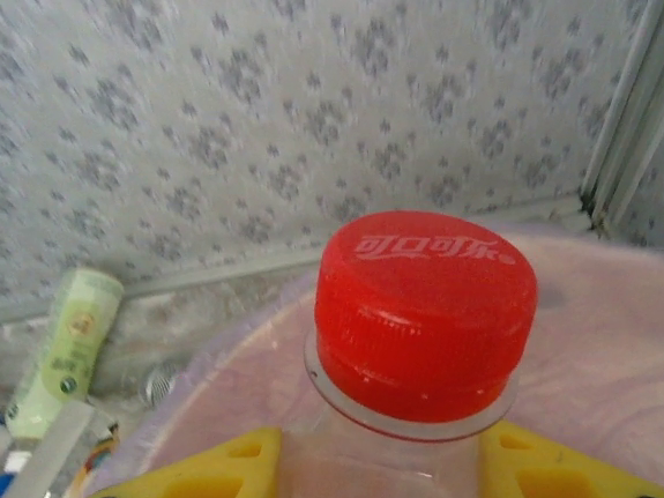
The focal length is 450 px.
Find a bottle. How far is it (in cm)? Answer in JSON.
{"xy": [86, 305], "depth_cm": 49.8}
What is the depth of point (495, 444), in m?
0.07
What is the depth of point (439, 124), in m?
0.46
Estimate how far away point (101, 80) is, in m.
0.37
